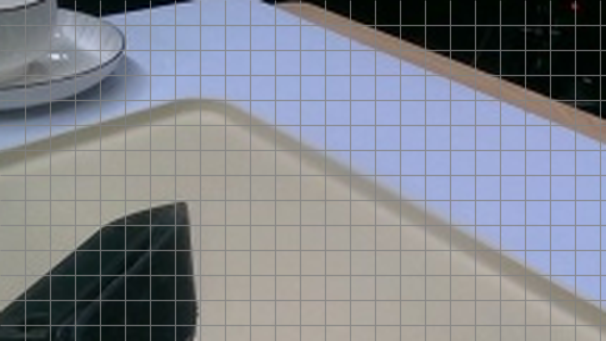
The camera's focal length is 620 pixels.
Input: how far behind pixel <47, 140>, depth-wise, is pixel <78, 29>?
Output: about 134 millimetres
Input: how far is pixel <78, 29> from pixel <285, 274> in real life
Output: about 334 millimetres
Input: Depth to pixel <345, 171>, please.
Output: about 406 millimetres
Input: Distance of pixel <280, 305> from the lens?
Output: about 310 millimetres
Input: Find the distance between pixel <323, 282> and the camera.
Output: about 326 millimetres
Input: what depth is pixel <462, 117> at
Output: about 516 millimetres
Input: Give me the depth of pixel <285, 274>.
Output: about 331 millimetres
